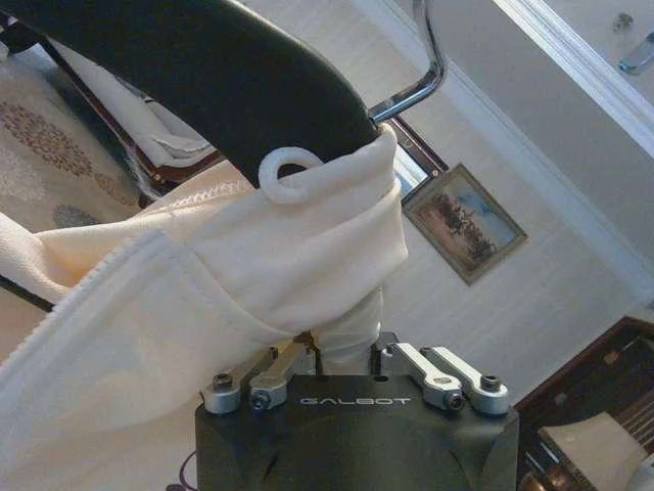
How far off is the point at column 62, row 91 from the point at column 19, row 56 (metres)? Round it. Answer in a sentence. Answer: Going straight from the point at column 19, row 56 to the point at column 62, row 91 covers 0.3 m.
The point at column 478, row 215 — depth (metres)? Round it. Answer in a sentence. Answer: The point at column 478, row 215 lies at roughly 3.3 m from the camera.
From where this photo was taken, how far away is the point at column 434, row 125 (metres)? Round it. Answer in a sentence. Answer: The estimated depth of the point at column 434, row 125 from the camera is 3.3 m.
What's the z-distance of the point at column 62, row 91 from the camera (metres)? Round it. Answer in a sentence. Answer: The point at column 62, row 91 lies at roughly 3.3 m from the camera.
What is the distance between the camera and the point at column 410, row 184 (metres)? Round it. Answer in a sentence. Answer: Measured from the camera, the point at column 410, row 184 is 3.3 m away.
